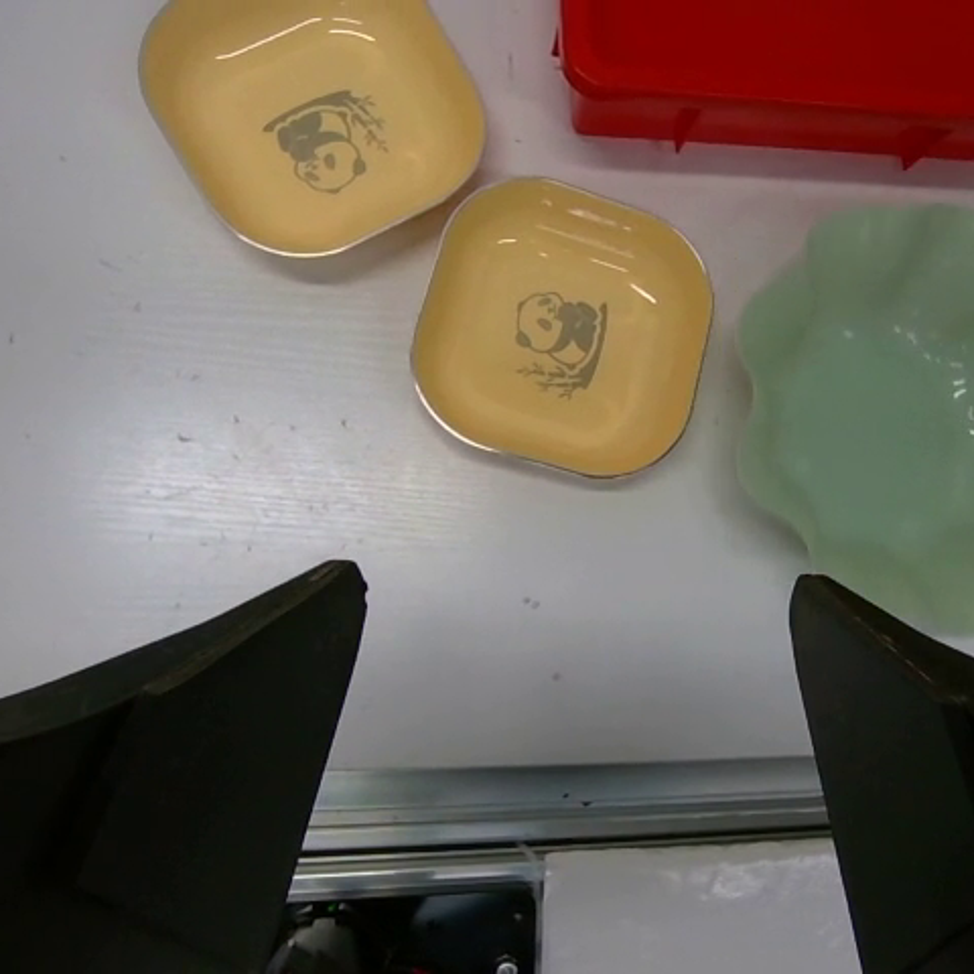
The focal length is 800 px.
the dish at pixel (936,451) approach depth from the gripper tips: 238 millimeters
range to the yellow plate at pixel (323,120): 411 millimeters
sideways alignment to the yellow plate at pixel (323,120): 143 millimeters left
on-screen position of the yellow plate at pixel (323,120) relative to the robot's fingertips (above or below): above
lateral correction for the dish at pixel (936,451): right
